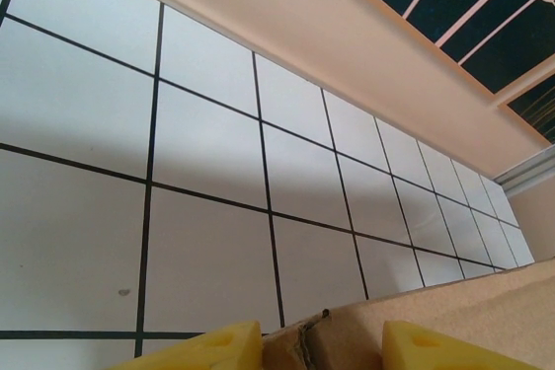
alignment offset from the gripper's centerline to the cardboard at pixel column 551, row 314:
4 inches right; 2 inches down
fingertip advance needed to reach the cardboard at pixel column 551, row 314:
3 inches
